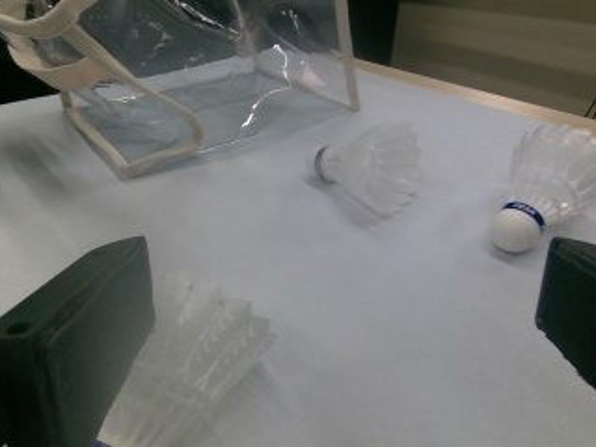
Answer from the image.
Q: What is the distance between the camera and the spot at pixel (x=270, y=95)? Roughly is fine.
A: Roughly 46 centimetres from the viewpoint.
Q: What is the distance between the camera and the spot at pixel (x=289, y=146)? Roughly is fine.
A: Roughly 36 centimetres from the viewpoint.
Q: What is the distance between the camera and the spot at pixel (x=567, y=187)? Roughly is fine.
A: Roughly 23 centimetres from the viewpoint.
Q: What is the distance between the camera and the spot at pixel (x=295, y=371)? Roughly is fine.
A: Roughly 18 centimetres from the viewpoint.
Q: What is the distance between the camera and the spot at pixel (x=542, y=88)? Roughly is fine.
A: Roughly 138 centimetres from the viewpoint.
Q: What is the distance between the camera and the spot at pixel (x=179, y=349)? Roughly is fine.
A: Roughly 14 centimetres from the viewpoint.
